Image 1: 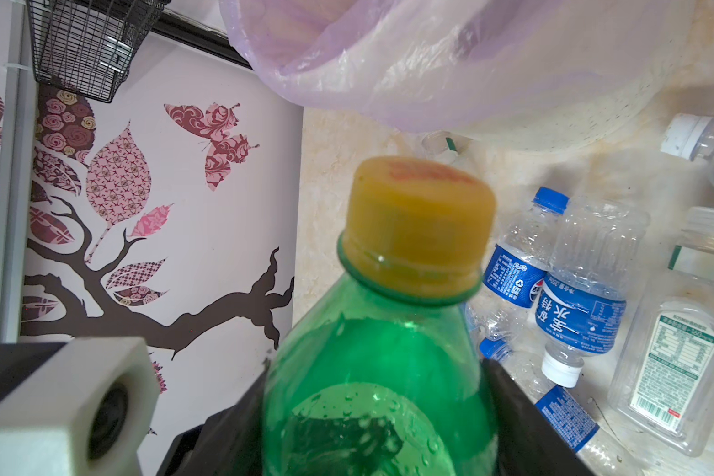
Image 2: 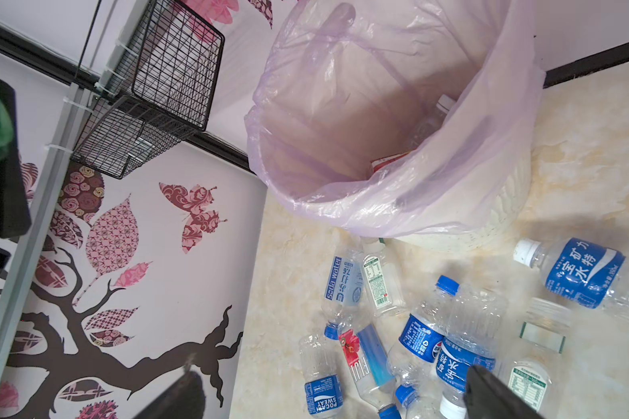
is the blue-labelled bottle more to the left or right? right
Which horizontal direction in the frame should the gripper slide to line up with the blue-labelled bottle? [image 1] right
